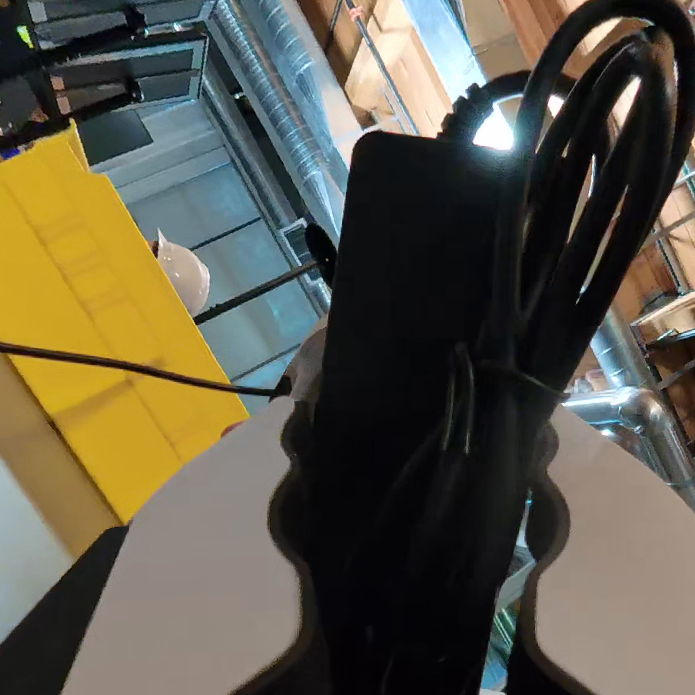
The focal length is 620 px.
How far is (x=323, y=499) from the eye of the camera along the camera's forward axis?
12.1 centimetres

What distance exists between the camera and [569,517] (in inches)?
3.41

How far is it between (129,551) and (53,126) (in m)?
1.539

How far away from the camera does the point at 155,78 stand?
1529mm

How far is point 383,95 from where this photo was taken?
5.227 meters

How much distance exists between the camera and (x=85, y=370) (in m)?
0.409

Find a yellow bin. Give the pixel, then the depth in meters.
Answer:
(68,310), 0.408 meters

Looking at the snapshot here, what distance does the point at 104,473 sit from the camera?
408 millimetres

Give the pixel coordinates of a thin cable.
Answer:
(76, 354)

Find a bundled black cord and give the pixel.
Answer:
(603, 191)

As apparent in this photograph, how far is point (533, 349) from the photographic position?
0.354 ft

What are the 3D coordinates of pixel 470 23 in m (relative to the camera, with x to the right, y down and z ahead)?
(0.572, -1.349, 2.899)

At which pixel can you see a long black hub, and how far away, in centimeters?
(411, 350), 11.6 centimeters

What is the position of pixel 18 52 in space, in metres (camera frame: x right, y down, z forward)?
(-1.488, -1.311, 3.442)

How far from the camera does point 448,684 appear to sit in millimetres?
110
